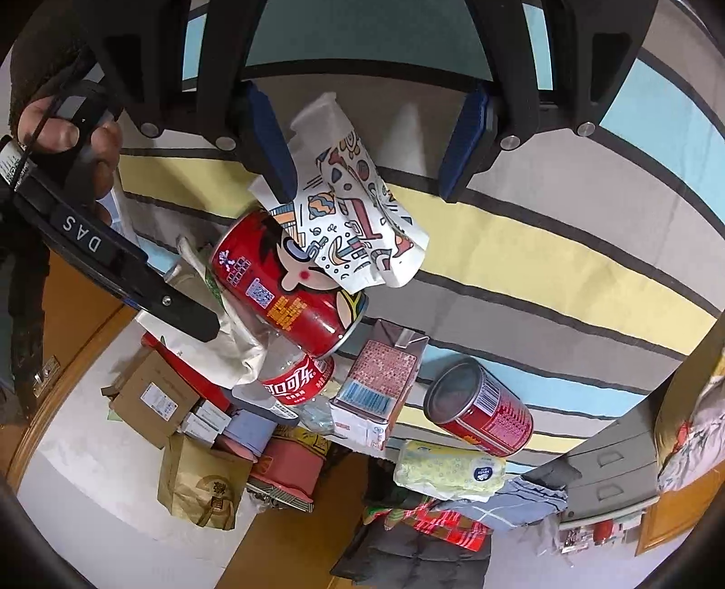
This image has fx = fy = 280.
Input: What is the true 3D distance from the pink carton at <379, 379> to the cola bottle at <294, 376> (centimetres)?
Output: 6.7
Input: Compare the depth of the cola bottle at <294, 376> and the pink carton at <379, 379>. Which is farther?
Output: cola bottle
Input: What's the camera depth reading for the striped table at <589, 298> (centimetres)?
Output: 11.8
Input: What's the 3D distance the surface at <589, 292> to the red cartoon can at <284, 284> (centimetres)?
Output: 16.3
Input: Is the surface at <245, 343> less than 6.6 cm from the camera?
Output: No
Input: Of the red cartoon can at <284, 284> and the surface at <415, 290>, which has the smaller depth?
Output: red cartoon can at <284, 284>
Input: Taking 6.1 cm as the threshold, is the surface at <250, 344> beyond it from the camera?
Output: Yes
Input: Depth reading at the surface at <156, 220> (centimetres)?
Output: 21.4
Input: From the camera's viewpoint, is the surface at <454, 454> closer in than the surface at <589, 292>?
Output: No
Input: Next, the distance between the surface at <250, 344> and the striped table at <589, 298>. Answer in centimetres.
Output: 18.8
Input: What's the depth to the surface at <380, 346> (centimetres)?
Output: 16.1
